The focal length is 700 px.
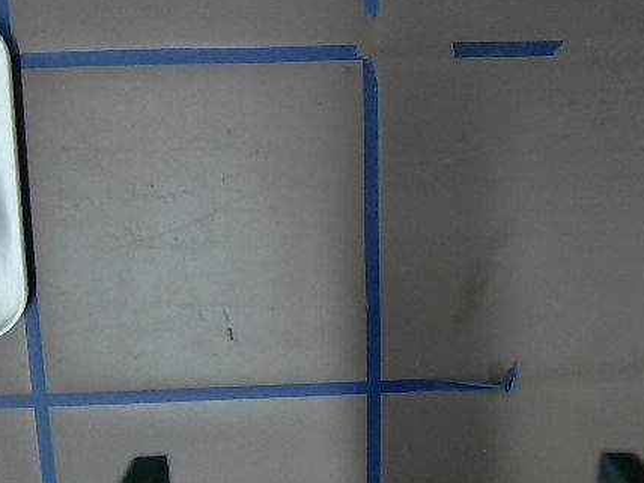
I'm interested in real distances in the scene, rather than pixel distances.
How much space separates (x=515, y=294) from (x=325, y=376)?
150 millimetres

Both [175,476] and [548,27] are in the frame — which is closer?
[548,27]

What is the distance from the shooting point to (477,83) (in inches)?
18.38

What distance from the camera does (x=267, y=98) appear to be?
1.528 ft

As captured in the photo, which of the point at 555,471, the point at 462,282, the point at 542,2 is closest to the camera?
the point at 542,2

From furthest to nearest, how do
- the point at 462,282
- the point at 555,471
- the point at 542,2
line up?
the point at 555,471 → the point at 462,282 → the point at 542,2

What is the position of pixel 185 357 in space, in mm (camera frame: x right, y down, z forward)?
(-97, 83, 505)

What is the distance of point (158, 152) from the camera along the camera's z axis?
0.472 metres

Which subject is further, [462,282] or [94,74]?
[462,282]

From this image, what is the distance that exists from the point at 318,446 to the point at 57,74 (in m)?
0.320

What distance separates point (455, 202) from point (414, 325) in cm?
9.4

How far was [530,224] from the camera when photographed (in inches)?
19.29

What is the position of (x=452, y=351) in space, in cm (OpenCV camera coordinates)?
(9.5, 8.0, 51.0)

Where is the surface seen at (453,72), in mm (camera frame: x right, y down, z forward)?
(89, -114, 465)

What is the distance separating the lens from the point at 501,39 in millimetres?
461

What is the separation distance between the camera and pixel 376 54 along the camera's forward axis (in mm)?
461

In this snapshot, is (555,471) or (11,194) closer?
(11,194)

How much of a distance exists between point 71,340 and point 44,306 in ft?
0.101

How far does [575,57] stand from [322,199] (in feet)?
0.647

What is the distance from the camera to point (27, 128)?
46.6 cm

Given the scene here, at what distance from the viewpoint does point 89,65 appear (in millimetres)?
458

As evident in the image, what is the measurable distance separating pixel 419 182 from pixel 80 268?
0.796 ft

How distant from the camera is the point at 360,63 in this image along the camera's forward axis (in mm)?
462
